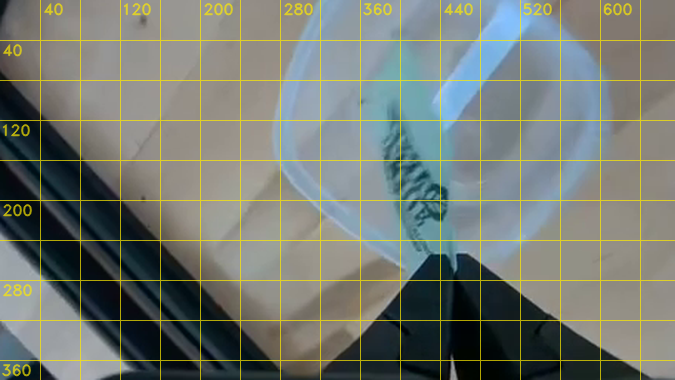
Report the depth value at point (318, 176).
roughly 22.3 centimeters
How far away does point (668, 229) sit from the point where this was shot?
roughly 16.7 centimeters
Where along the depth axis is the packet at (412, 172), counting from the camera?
roughly 11.6 centimeters
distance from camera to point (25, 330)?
roughly 36.9 centimeters
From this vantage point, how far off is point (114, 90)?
roughly 26.1 centimeters
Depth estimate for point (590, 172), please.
roughly 17.2 centimeters
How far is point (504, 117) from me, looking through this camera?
roughly 17.9 centimeters
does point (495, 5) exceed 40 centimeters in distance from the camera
no
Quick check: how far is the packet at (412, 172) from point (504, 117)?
roughly 8.2 centimeters
